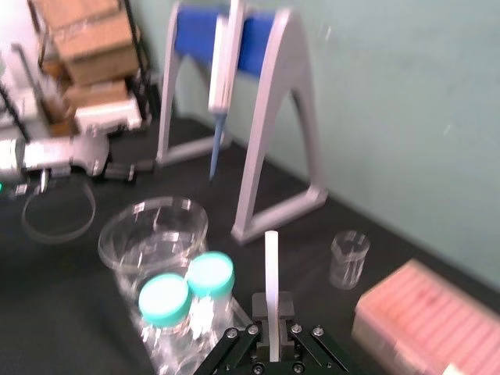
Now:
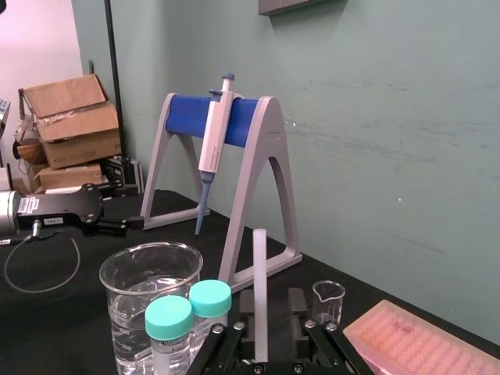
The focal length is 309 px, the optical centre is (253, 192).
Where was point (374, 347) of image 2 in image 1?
[391, 319]
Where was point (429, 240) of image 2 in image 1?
[476, 175]
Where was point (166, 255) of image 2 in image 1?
[170, 216]
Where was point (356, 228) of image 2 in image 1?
[392, 157]
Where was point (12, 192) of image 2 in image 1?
[14, 138]
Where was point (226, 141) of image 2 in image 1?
[239, 70]
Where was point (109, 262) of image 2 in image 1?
[110, 229]
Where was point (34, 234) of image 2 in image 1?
[43, 185]
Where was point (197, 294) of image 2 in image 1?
[195, 274]
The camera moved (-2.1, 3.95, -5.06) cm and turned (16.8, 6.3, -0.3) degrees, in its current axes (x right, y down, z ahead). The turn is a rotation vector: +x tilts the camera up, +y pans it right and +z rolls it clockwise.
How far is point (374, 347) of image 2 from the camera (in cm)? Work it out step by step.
Same point in image 1: (391, 319)
Lens distortion: small
Without the rotation = (391, 319) rotated by (-16.8, -6.3, 0.3) degrees = (372, 434)
Shift in y = 434 - 347 = 87 px
Pixels from centre = 434 - 192 = 242 px
Depth = (focal length * move down - pixels from centre * move ahead) / shift = (309 * 3.95 - 242 * (-5.06)) / 87 = (1220.55 - (-1224.52)) / 87 = 2445.07 / 87 = 28.1 cm
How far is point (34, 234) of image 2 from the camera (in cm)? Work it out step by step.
Same point in image 1: (43, 185)
Lens distortion: small
Without the rotation = (43, 185) rotated by (-16.8, -6.3, 0.3) degrees = (-21, 280)
Shift in x = -21 - 34 = -55 px
Pixels from centre = -21 - 253 = -274 px
Depth = (focal length * move right - pixels from centre * move ahead) / shift = (309 * (-2.1) - (-274) * (-5.06)) / (-55) = (-648.9 - 1386.44) / (-55) = -2035.34 / (-55) = 37.0 cm
